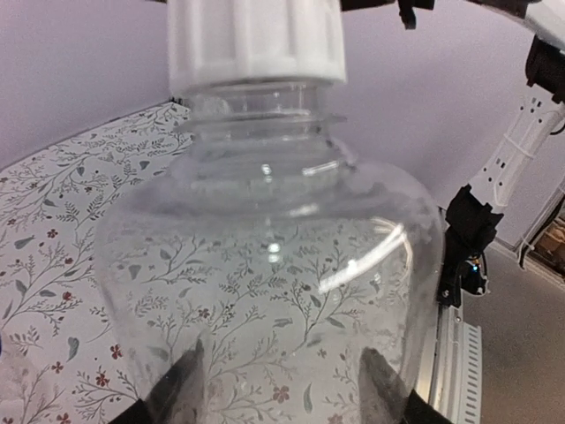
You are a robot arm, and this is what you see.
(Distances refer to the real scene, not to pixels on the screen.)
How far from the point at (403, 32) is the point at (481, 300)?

roughly 53.5 centimeters

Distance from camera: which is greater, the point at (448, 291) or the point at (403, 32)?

the point at (403, 32)

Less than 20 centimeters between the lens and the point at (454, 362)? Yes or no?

no

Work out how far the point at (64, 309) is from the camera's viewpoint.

roughly 26.1 centimeters

